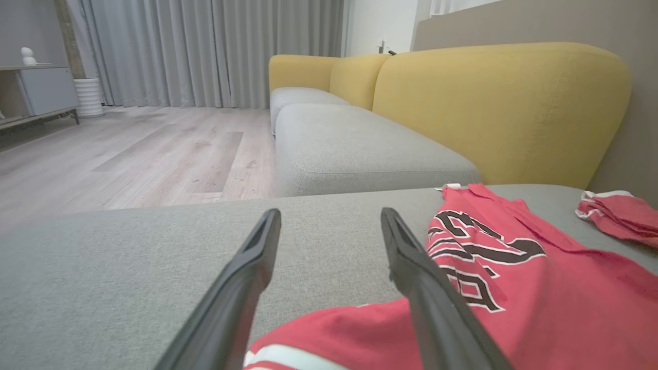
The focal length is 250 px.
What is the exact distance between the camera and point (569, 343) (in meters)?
0.165

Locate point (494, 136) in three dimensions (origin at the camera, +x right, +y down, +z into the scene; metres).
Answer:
(0.479, -0.176, 0.723)

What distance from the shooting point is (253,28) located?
9.662 feet

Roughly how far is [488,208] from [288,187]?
1.468 ft

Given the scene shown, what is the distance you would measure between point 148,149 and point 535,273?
2.023 m

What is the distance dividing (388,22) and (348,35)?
1.117m

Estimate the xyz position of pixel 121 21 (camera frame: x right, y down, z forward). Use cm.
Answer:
(-229.2, -193.4, 262.1)

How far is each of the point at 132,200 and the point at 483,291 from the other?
1285mm

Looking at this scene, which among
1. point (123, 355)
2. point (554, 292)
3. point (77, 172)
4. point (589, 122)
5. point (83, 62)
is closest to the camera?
point (123, 355)

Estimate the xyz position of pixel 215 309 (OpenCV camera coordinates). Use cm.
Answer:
(-2.9, 2.8, 6.2)

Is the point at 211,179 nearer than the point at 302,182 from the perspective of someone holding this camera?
No

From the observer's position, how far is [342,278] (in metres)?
0.231

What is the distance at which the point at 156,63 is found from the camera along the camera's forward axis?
285.3 cm

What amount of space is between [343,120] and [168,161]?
1.108 metres

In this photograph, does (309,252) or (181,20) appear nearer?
(309,252)

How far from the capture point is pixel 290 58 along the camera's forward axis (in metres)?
2.598

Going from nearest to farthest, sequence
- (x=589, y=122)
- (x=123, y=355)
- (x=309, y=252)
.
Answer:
1. (x=123, y=355)
2. (x=309, y=252)
3. (x=589, y=122)

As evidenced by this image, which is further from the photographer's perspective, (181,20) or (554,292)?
(181,20)

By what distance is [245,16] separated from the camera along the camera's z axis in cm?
287.5

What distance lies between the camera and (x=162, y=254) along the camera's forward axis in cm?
25.2

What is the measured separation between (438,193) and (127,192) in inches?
50.70

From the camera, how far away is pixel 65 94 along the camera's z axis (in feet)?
6.259

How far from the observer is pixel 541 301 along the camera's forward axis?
0.585ft
